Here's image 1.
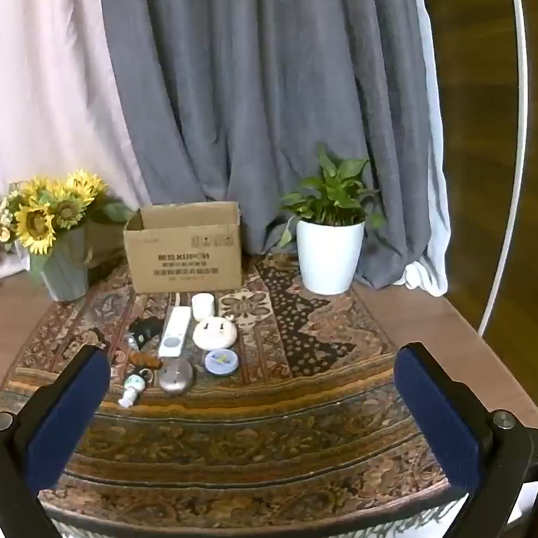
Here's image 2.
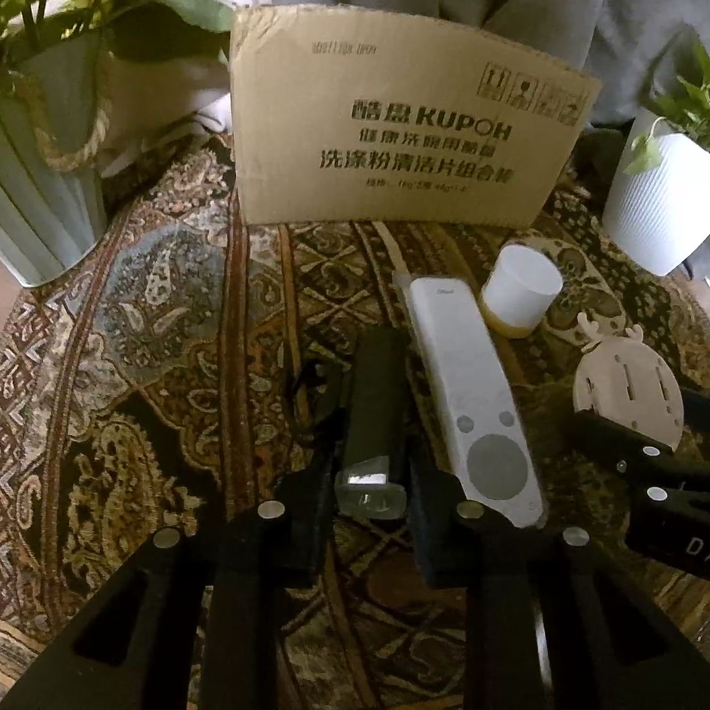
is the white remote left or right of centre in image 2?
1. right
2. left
1

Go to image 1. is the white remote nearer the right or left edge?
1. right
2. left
2

